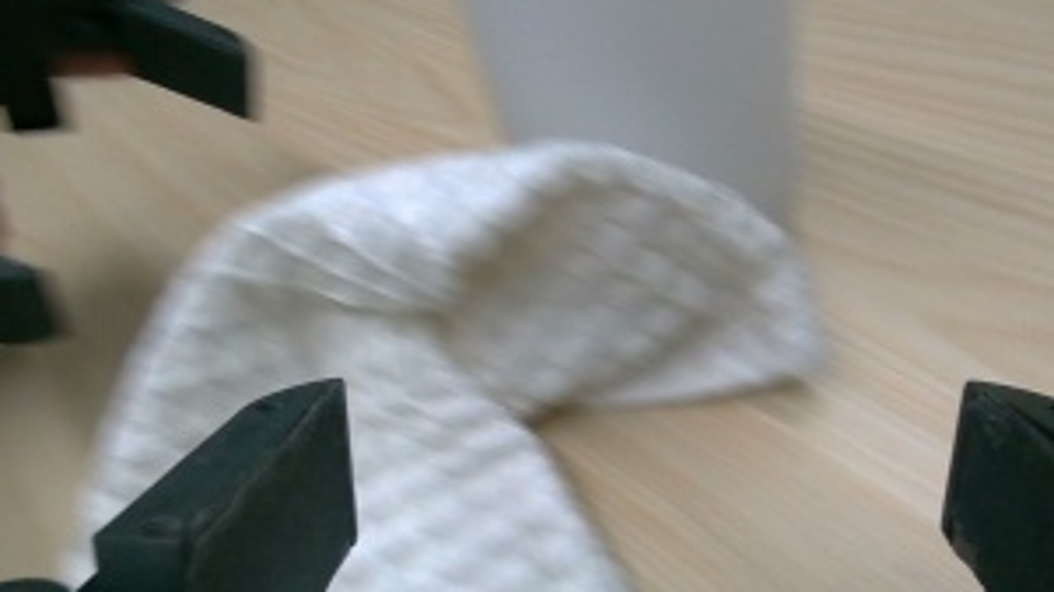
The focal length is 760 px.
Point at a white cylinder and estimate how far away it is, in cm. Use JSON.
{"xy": [632, 36], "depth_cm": 16.1}
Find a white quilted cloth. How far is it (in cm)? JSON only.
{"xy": [527, 281], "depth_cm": 18.9}
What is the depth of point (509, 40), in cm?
17.2
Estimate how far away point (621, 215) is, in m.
0.177
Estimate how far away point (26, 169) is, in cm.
37.4
